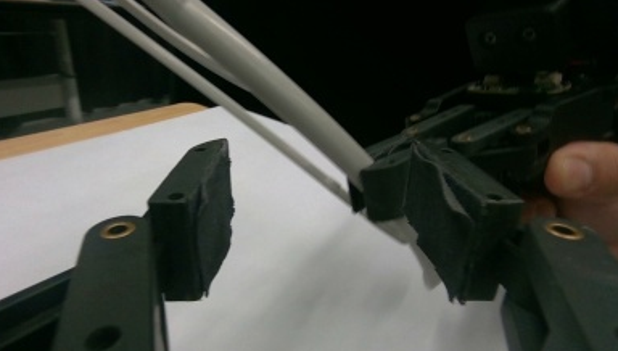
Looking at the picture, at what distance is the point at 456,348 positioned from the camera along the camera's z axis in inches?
9.31

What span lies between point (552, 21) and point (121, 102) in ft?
8.40

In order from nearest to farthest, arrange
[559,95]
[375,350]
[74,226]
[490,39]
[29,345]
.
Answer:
[29,345] → [559,95] → [490,39] → [375,350] → [74,226]

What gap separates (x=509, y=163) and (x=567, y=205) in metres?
0.06

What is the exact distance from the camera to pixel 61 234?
0.27 meters

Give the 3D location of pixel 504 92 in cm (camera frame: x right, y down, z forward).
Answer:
(9.8, -4.2, 17.9)

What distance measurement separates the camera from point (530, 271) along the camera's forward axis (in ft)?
0.23

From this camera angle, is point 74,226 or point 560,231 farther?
point 74,226

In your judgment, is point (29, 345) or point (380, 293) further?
point (380, 293)

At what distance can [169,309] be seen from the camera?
225mm

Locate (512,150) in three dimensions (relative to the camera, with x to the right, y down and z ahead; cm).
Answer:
(8.0, -1.0, 14.0)

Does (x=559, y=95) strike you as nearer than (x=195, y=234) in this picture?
No

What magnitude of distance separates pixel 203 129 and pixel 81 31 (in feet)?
6.31

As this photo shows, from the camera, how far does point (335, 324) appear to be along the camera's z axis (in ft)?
0.78

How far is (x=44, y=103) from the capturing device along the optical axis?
153.7cm

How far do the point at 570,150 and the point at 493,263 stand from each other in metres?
0.10

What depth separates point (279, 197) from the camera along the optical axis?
0.38 m

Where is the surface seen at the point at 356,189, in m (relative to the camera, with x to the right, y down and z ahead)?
(0.019, 0.006, 0.141)

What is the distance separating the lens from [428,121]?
18.5 cm

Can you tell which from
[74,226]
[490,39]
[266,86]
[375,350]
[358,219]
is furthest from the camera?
[358,219]

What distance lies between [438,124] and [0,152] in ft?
1.57

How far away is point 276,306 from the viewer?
0.24 metres
